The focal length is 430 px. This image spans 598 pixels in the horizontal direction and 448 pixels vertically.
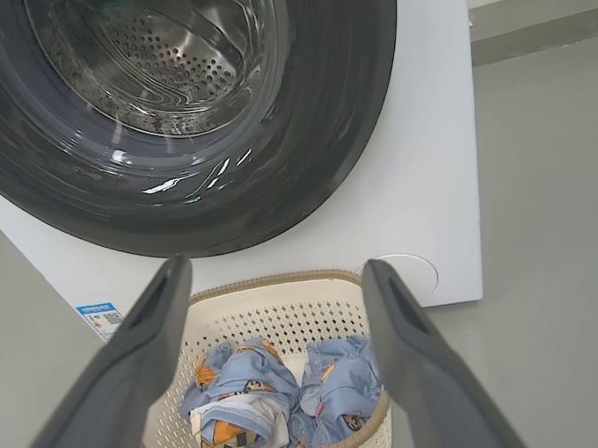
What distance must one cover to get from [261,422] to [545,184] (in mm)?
578

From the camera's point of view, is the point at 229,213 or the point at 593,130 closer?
the point at 229,213

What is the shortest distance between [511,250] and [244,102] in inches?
17.54

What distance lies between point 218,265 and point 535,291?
1.336 feet

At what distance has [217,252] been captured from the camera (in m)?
0.497

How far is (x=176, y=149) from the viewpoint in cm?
48.1

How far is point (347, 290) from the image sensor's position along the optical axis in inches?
20.94

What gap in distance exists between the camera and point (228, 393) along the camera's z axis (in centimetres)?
46.7

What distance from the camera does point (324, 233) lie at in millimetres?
515

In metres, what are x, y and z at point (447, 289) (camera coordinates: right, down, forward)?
(0.184, 0.081, 0.567)

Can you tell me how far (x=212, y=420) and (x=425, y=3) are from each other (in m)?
0.440

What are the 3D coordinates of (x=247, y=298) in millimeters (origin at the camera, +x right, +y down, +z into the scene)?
(-66, 96, 568)

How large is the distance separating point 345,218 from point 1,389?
0.673 meters

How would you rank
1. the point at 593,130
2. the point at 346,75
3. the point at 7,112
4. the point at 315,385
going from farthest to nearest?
the point at 593,130 > the point at 315,385 > the point at 7,112 > the point at 346,75

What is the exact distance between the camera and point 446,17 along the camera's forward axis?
0.359m

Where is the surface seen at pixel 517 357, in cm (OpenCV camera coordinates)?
(25.0, 15.3, 52.9)

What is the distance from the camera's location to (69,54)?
43.5 cm

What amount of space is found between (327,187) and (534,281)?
350mm

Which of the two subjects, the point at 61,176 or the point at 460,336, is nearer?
the point at 61,176

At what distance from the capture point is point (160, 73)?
0.449 metres

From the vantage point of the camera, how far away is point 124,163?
18.69 inches

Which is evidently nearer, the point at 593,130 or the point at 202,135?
the point at 202,135

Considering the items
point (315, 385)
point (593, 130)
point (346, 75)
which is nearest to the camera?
point (346, 75)
